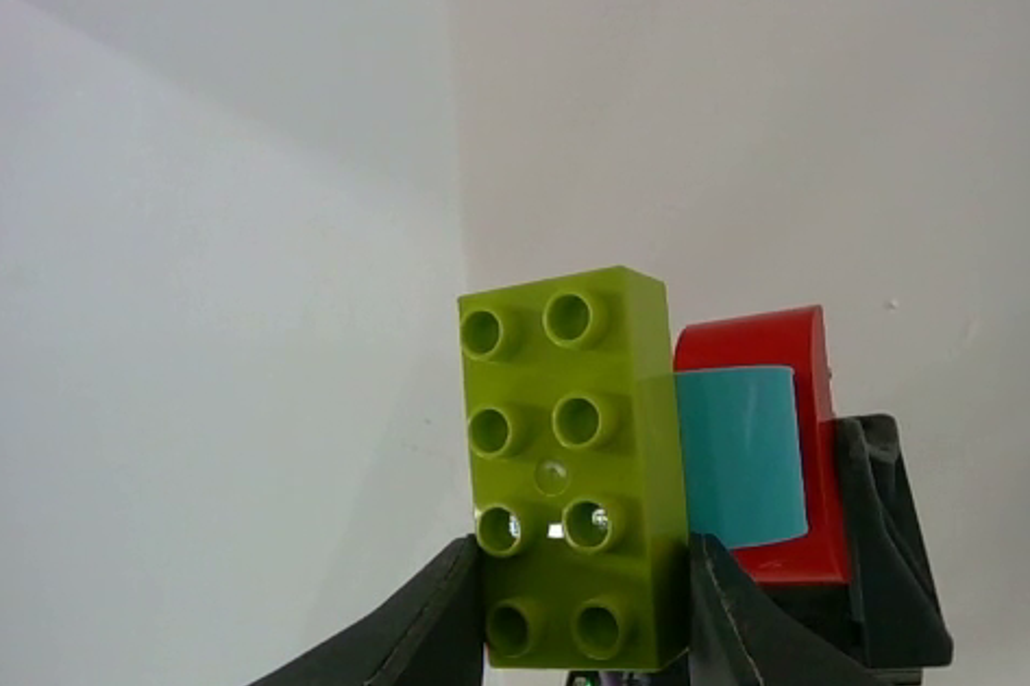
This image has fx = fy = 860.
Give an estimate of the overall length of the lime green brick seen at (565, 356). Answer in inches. 2.4 inches
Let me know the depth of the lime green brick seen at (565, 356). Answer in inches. 5.3 inches
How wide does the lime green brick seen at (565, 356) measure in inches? 1.3 inches
